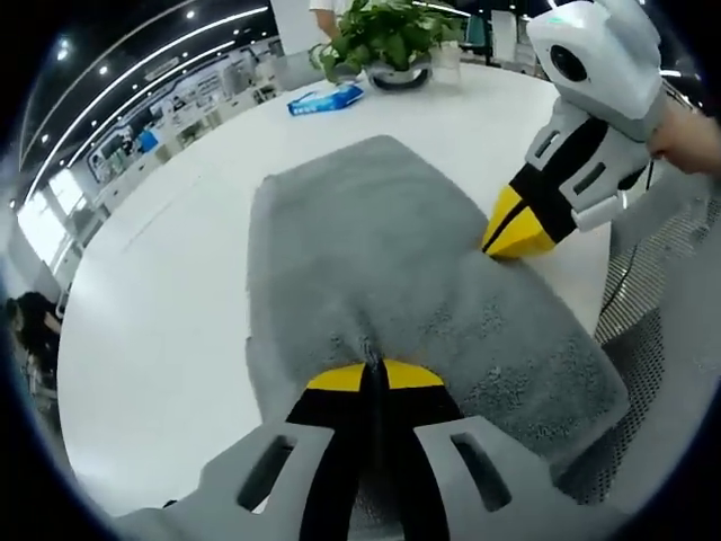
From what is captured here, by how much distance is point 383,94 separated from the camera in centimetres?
50.0

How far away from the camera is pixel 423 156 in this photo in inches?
10.23

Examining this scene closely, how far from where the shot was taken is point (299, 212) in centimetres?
20.8

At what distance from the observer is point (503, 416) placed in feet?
0.284

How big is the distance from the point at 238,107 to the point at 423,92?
243.0cm

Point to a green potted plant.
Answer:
(389, 34)

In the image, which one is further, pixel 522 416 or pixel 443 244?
pixel 443 244

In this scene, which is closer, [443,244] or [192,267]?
[443,244]

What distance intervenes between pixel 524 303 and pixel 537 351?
0.031 metres

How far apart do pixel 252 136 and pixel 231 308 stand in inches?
18.03

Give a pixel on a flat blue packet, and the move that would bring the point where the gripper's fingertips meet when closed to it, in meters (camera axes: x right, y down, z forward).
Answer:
(322, 99), offset (-0.104, -0.421, 0.322)

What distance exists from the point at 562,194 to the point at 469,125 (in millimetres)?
286

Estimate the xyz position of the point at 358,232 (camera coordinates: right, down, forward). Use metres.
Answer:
(-0.008, -0.022, 0.178)

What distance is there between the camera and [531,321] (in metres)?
0.113

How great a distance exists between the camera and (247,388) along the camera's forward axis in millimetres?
124

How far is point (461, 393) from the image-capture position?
3.93 inches

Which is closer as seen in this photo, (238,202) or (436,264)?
(436,264)

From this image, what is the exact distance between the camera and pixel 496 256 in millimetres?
146

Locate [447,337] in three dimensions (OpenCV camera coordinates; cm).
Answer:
(4.2, 4.0, 11.9)

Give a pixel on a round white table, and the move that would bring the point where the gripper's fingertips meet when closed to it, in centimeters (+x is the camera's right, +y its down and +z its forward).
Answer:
(169, 304), offset (-19.9, -0.8, 5.1)
